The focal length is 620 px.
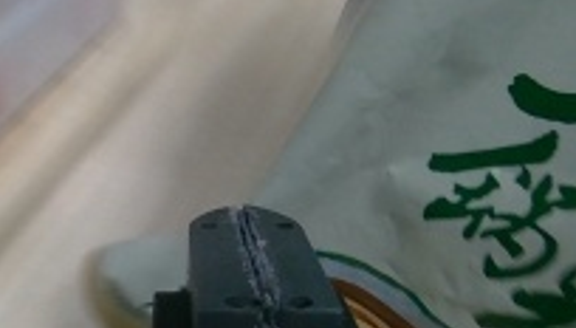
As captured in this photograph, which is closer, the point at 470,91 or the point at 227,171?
the point at 470,91

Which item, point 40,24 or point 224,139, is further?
point 224,139

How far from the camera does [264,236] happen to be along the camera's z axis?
0.344ft

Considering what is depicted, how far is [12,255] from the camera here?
0.180 metres

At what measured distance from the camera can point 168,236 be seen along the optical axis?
0.653 feet

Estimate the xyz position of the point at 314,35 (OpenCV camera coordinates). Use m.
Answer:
(0.011, -0.059, 0.295)

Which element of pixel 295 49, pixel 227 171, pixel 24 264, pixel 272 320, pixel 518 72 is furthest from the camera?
pixel 295 49

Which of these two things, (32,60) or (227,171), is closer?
(32,60)

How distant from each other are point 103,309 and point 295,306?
0.372 ft

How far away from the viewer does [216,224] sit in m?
0.111

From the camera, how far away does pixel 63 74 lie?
0.237 metres

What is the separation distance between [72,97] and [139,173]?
0.149ft

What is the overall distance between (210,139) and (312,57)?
0.239 ft

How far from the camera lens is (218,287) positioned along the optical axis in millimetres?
85

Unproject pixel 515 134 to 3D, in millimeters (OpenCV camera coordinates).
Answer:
(46, -6, 136)

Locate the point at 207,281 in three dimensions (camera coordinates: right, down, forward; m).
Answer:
(-0.012, 0.017, 0.086)

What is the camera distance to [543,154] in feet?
0.440

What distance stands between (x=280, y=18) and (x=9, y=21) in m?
0.146

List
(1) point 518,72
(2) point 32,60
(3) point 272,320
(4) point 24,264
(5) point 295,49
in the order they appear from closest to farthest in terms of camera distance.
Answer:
(3) point 272,320 → (1) point 518,72 → (4) point 24,264 → (2) point 32,60 → (5) point 295,49

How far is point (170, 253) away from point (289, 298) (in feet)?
0.380

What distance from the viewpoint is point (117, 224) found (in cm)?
19.8

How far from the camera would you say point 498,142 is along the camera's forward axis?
13.8 cm
